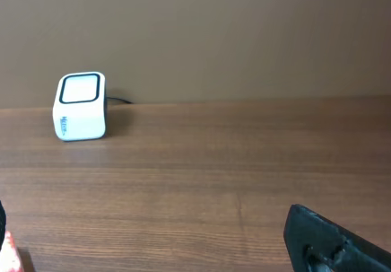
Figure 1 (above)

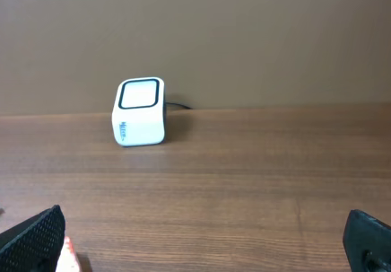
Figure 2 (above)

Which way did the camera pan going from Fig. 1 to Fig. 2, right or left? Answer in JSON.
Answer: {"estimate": "left"}
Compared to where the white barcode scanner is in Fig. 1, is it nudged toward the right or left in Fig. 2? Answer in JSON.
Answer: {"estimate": "right"}
